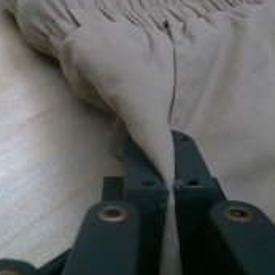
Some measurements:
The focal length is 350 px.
How far does the spot at (x=4, y=42) lie from the point of view of this shot in centimetres? No need to be exact.
=> 10 cm.
Estimate, in the real 3D scene, the distance from the spot at (x=4, y=73) to the spot at (x=4, y=148). In centimetres, please. No need to be exact.
=> 3 cm.
Do you think the spot at (x=4, y=73) or the spot at (x=45, y=246) is closer to the camera?
=> The spot at (x=45, y=246).
Tell me the distance between the spot at (x=45, y=246) and the spot at (x=16, y=146). In centimetres, please. No need to be exact.
=> 3 cm.
Who's closer to the camera, the spot at (x=4, y=148) or the spot at (x=169, y=231)?
=> The spot at (x=169, y=231).
Tell me how far into the scene the spot at (x=24, y=139) sits, measured from the camera. In centimetres, please. No need to be exact.
=> 10 cm.
how far away is the spot at (x=16, y=146) from the camera in this shot
In centimetres, please. No need to be exact.
=> 10 cm.
